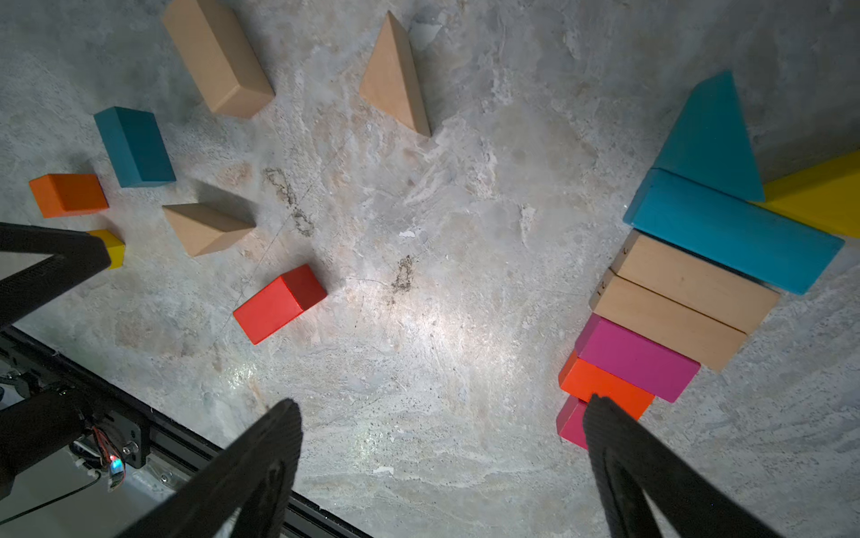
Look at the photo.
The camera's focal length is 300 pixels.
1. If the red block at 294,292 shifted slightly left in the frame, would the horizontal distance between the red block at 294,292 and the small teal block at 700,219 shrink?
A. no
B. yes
A
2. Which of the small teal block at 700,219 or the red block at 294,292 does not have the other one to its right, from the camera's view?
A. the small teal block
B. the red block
A
